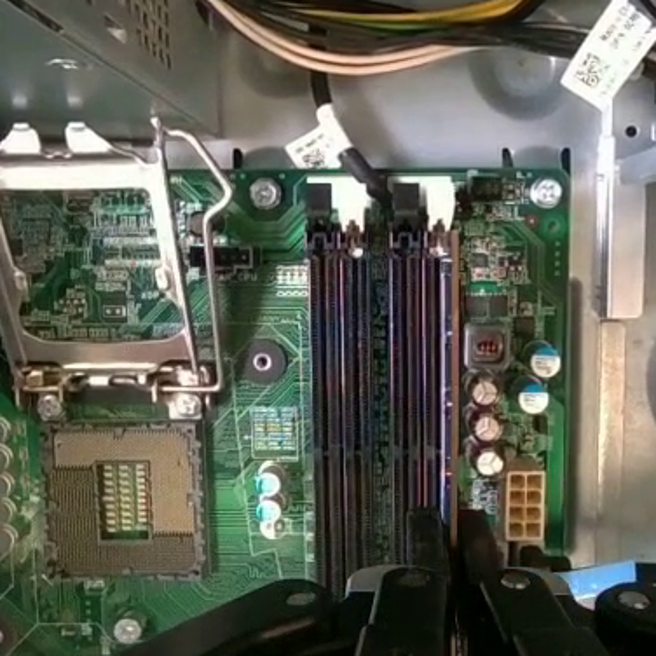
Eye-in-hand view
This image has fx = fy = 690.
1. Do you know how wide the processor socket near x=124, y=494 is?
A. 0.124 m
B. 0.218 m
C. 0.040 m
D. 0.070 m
C.
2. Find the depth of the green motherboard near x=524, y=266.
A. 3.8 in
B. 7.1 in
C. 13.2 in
B.
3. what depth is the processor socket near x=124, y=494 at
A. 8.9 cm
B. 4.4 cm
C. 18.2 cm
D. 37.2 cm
C.
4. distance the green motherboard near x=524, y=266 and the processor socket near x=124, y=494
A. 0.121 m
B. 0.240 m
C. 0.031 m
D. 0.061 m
A.
